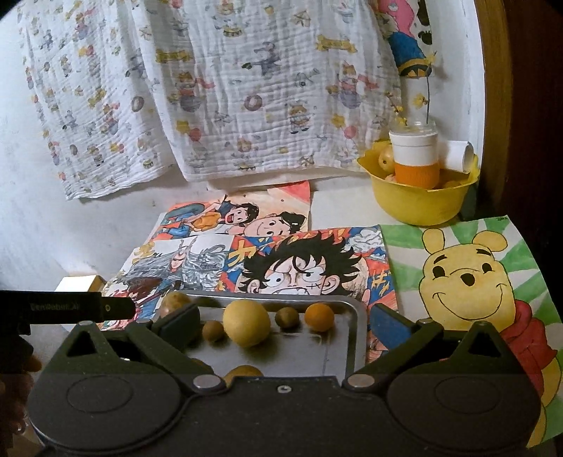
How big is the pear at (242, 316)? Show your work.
Actual span ≈ 5.9 cm
Opposite edges: (233, 301), (259, 343)
Span in pixels = √((259 - 233)² + (343 - 301)²) = 49 px
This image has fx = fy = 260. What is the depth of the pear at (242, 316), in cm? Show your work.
Distance from the camera = focal length × actual span / span in pixels = 260 × 5.9 / 49 = 31.3 cm
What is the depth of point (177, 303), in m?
0.323
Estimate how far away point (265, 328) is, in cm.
29.1
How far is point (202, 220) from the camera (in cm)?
57.7
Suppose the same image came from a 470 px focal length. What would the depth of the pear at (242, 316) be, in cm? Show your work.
Distance from the camera = focal length × actual span / span in pixels = 470 × 5.9 / 49 = 56.6 cm
